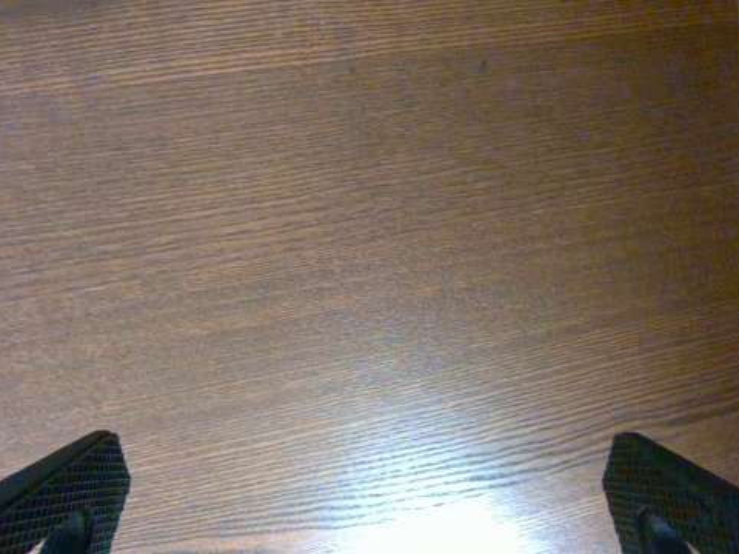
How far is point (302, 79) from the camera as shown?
28.3 centimetres

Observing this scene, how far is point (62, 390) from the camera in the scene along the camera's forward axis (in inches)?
10.30

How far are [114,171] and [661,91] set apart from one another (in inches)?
13.51

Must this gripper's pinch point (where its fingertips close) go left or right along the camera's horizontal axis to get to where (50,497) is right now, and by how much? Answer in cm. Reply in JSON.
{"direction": "left", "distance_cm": 4.6}

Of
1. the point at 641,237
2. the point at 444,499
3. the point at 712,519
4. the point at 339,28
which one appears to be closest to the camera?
the point at 712,519

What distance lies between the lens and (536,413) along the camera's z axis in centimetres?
31.8

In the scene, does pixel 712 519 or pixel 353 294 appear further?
pixel 353 294

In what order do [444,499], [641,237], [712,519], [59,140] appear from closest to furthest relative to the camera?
[712,519] < [59,140] < [444,499] < [641,237]

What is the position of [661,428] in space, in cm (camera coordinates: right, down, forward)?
(19.7, 10.3, 33.8)

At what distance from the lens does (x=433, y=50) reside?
0.298 metres

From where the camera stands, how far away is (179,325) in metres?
0.273

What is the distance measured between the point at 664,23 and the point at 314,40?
23.4 centimetres

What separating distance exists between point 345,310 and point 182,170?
0.119 meters

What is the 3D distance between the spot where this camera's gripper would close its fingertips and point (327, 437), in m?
0.206

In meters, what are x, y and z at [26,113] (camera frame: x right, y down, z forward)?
(-0.178, -0.085, 0.255)

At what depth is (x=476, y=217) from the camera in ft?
1.004

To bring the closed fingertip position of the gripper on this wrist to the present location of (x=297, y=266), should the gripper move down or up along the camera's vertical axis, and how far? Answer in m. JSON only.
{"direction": "up", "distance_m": 0.040}

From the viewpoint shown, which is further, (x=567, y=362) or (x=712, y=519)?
(x=567, y=362)

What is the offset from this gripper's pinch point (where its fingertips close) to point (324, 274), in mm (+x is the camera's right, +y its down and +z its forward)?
(-25, -36, 193)

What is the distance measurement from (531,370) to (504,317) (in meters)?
0.039

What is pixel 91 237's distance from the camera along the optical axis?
0.862 ft

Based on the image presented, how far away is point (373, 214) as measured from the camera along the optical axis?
29.3 cm

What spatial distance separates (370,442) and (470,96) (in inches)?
8.53

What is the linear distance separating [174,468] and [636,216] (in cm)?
32.4

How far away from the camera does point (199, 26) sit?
10.65 inches

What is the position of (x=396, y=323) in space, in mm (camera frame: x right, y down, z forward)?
(16, 28, 298)

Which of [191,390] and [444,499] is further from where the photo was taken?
[444,499]
